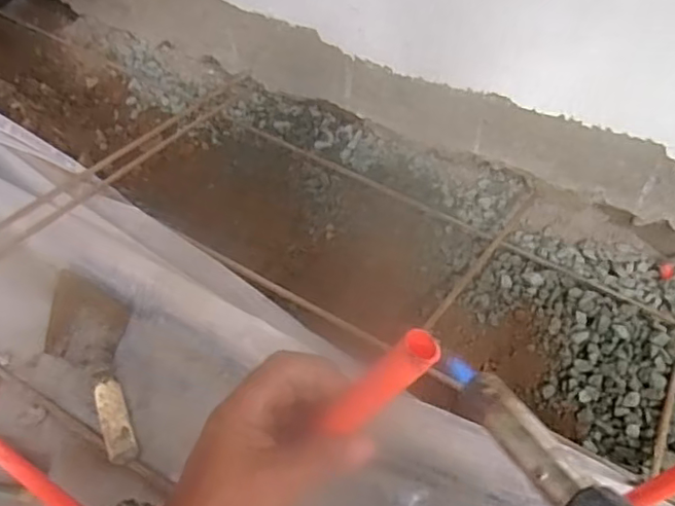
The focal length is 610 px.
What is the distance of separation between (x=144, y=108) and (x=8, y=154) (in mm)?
333

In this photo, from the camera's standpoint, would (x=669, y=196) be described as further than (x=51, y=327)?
Yes

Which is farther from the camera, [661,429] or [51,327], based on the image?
[51,327]

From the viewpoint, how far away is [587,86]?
0.990m

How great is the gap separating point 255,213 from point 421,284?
34.8cm

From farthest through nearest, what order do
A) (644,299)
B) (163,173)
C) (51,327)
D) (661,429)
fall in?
(163,173) → (644,299) → (51,327) → (661,429)

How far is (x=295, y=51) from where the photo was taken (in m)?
1.267

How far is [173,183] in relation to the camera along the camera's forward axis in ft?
3.897

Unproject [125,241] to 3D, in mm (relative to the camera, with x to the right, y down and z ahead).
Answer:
(-322, -18, 931)

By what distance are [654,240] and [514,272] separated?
305 millimetres

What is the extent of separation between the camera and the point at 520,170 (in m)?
1.141

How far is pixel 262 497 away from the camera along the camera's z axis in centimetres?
33.9

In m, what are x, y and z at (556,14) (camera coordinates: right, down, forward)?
(0.337, -0.368, 0.948)

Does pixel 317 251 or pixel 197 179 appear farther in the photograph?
pixel 197 179

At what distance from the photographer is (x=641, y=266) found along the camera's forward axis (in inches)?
42.03

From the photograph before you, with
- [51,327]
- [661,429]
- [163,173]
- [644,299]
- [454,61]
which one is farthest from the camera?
[163,173]

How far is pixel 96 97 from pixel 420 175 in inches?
29.99

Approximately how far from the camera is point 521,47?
1.004m

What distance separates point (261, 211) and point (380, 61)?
0.363 metres

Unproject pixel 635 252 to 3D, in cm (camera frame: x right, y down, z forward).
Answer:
(52.7, -0.1, 108.7)

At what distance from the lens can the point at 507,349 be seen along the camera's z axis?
0.925m

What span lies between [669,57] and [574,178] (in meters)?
0.257

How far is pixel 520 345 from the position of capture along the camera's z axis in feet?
3.030
